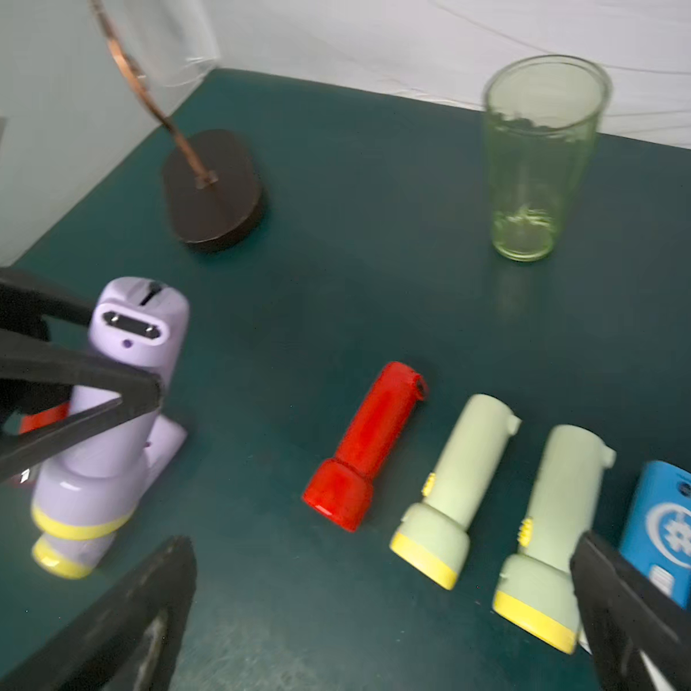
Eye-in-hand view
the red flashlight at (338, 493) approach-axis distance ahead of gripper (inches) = 5.3
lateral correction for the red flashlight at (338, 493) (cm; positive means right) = -2.7
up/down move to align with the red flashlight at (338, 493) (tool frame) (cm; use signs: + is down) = 12.4
